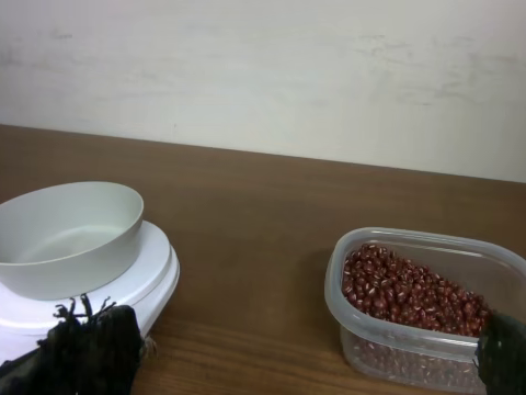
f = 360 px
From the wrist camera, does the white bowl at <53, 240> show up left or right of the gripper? left
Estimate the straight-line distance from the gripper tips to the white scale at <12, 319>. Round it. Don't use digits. twenty-seven centimetres
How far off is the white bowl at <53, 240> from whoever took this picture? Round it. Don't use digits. thirty-two centimetres
